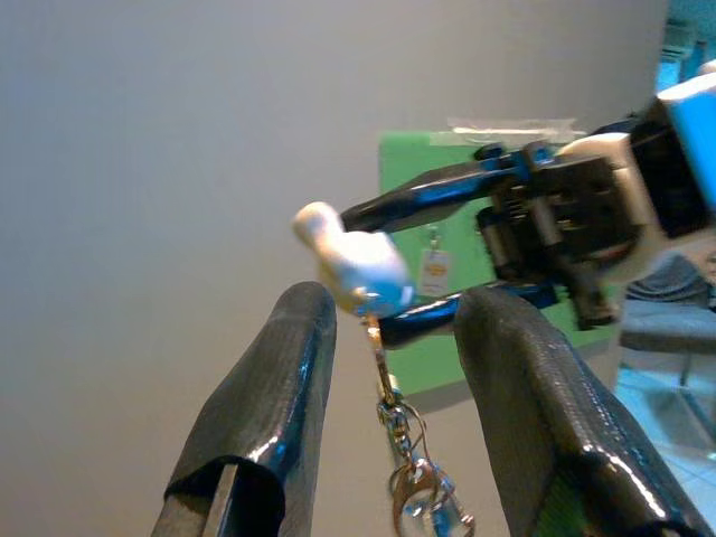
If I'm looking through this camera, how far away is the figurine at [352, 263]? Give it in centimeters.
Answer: about 13.7 centimeters
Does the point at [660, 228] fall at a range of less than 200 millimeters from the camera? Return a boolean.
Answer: true
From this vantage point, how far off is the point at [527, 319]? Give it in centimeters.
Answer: about 7.9 centimeters
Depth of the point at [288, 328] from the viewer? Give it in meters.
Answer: about 0.076 meters
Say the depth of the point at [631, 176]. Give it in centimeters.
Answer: about 15.9 centimeters
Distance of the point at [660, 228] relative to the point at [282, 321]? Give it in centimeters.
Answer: about 14.0 centimeters
